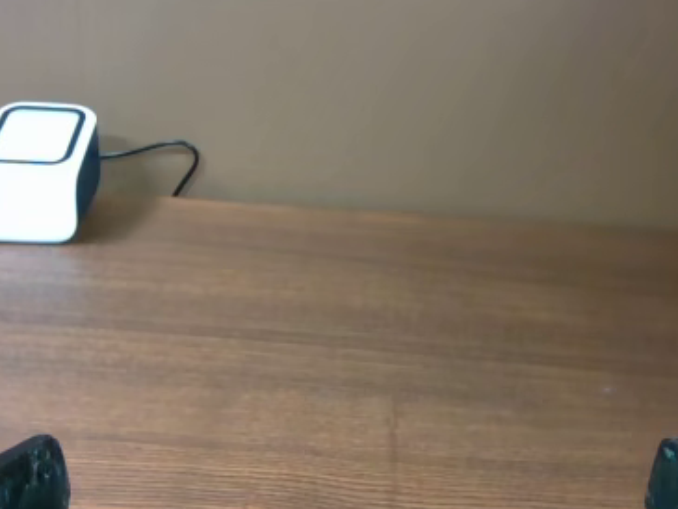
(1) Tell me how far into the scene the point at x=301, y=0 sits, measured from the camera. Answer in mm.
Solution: 554 mm
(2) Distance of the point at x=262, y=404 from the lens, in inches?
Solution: 14.5 in
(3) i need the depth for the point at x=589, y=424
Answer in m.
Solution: 0.373 m
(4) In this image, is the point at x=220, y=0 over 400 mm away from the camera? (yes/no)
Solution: yes
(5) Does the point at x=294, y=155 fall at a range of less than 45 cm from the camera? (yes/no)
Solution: no
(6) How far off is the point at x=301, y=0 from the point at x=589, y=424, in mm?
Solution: 431 mm
